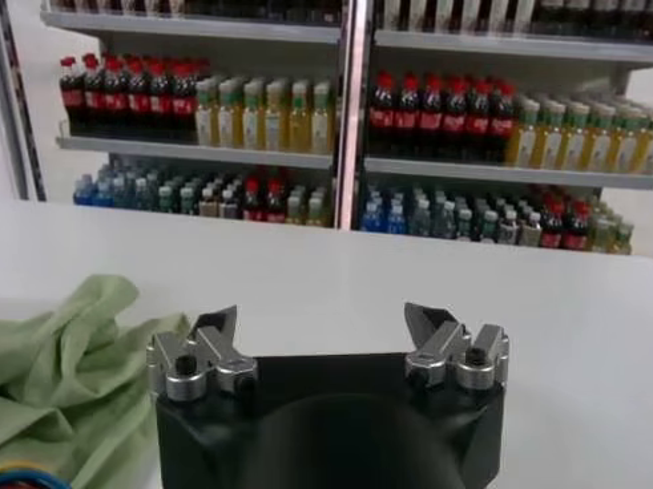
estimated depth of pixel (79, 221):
0.537 m
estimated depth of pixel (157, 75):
1.321 m
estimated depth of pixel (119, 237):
0.502 m
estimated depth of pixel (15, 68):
1.912 m
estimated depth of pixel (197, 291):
0.411 m
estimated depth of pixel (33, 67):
1.936 m
